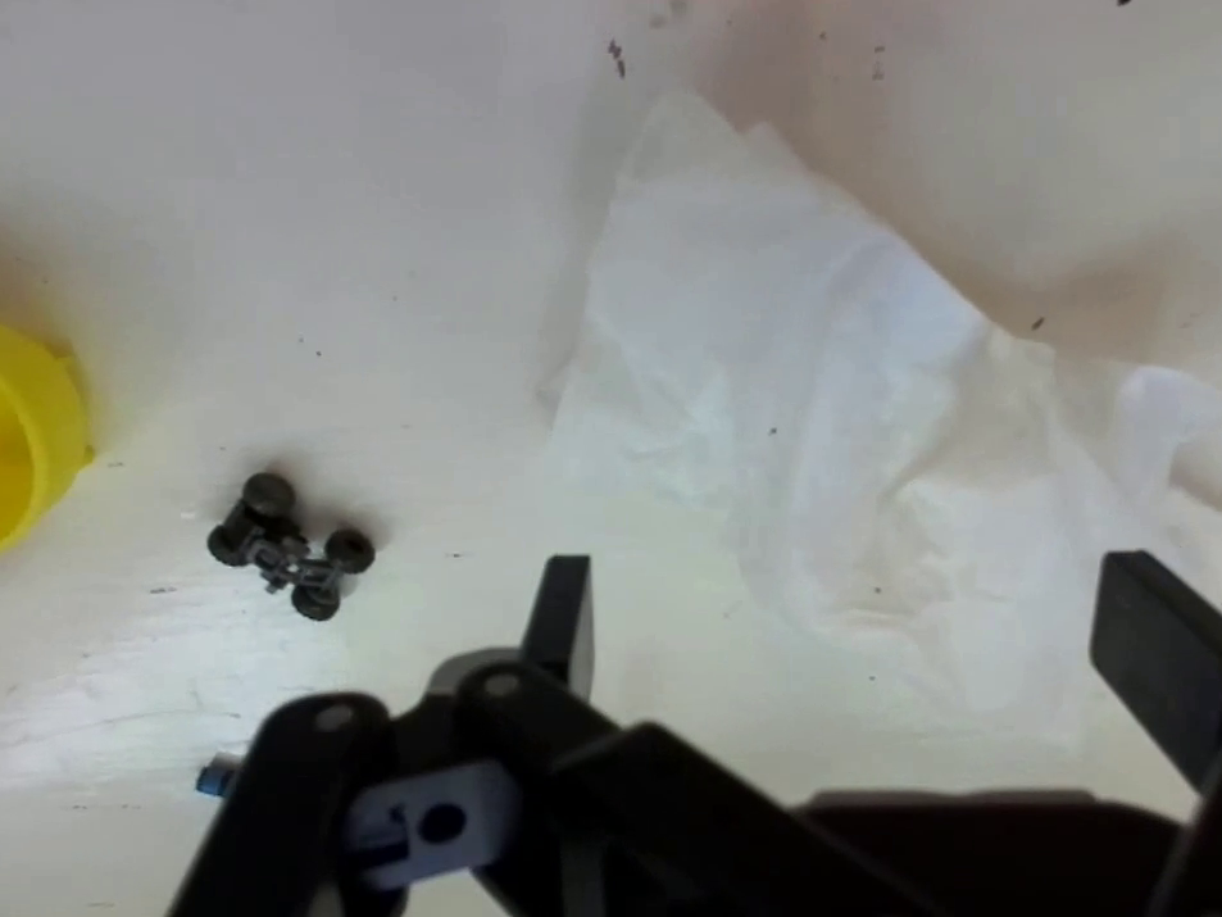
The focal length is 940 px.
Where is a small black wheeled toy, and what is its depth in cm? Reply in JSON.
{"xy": [287, 545], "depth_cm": 25.2}
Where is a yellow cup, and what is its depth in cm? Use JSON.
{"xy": [40, 431], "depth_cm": 22.1}
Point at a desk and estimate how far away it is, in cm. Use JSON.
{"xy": [384, 225], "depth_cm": 23.5}
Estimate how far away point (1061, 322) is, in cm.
23.9
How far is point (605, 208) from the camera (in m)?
0.23
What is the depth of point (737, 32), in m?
0.22
